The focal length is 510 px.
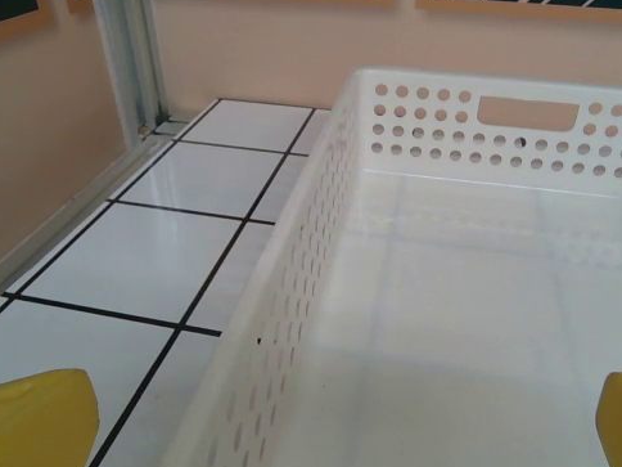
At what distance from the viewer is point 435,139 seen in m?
0.372

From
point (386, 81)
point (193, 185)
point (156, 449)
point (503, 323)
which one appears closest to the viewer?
point (156, 449)

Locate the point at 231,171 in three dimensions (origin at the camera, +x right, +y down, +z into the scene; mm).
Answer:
(-62, -49, 402)

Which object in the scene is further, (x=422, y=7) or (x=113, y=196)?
(x=422, y=7)

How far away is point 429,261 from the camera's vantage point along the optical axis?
12.10 inches

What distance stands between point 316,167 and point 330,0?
0.270 m

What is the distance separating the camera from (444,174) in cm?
37.9

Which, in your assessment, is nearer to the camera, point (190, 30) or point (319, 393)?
point (319, 393)

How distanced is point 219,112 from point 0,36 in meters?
0.186

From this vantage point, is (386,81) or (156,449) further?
(386,81)

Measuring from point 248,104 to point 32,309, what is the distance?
29.6 cm

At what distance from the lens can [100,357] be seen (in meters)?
0.256

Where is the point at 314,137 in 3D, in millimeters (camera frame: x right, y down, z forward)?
(3, -86, 452)

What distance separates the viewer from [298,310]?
0.232 m

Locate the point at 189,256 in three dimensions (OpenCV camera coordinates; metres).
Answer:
(-0.074, 0.014, 0.318)

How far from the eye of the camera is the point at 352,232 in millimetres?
333

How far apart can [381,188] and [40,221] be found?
0.862 feet

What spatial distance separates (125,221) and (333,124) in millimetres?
162

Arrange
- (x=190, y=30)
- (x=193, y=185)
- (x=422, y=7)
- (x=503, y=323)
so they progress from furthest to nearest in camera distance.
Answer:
(x=190, y=30), (x=422, y=7), (x=193, y=185), (x=503, y=323)

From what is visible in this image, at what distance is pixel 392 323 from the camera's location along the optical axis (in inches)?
10.51

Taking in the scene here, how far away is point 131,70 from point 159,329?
32.4 centimetres

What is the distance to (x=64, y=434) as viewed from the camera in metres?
0.089

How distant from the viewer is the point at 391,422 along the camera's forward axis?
22.1 cm
